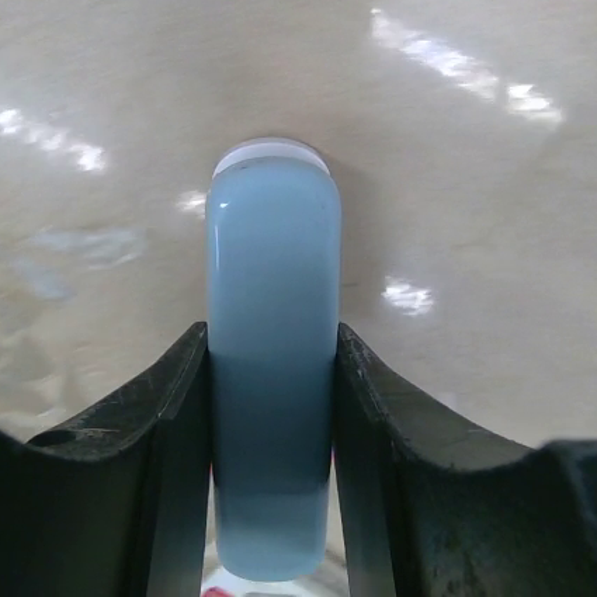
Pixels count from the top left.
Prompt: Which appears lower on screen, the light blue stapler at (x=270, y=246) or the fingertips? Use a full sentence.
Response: The fingertips are lower in the photo.

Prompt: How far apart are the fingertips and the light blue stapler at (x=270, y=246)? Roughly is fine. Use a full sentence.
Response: The separation between the fingertips and the light blue stapler at (x=270, y=246) measures 4 cm.

